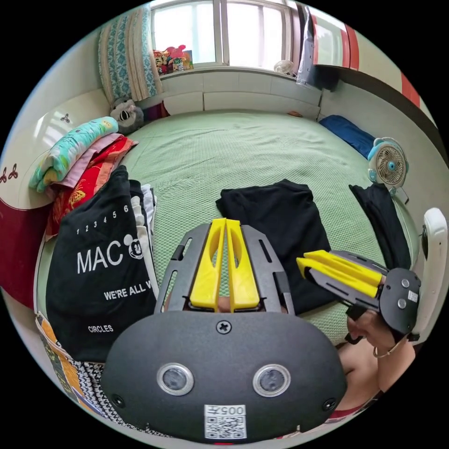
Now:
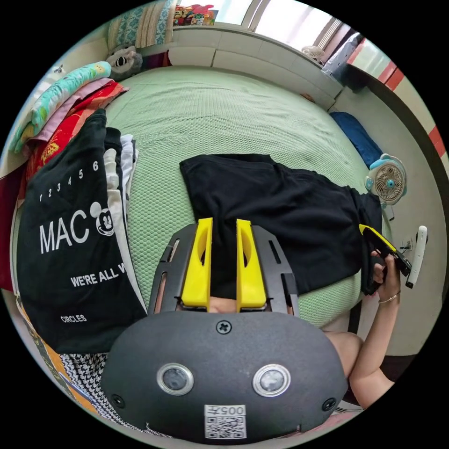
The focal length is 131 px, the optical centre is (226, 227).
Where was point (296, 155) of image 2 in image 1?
[290, 174]
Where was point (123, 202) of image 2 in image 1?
[148, 235]
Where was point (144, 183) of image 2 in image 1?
[164, 221]
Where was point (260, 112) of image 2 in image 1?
[252, 144]
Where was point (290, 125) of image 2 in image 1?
[281, 147]
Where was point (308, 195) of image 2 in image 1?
[308, 206]
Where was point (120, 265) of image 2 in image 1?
[147, 282]
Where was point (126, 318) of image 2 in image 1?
hidden
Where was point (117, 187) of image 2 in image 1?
[143, 224]
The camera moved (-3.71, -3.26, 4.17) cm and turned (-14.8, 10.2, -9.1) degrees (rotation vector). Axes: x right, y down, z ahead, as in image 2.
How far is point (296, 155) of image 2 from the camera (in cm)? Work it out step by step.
Same point in image 1: (290, 174)
Lens distortion: too large to triangulate
Depth by eye ≈ 38.8 cm
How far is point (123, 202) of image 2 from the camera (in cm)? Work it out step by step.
Same point in image 1: (148, 235)
Lens distortion: too large to triangulate
Depth by eye ≈ 17.6 cm
